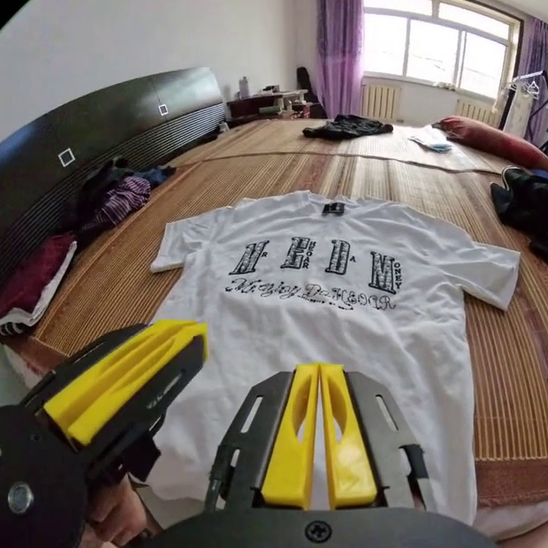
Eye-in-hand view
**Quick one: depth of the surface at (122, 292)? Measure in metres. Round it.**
It's roughly 0.49 m from the lens.

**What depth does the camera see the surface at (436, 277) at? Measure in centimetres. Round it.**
37 cm from the camera.

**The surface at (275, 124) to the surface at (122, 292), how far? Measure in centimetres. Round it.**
I'd say 149 cm.

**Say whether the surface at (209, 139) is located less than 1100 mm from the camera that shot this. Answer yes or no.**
no

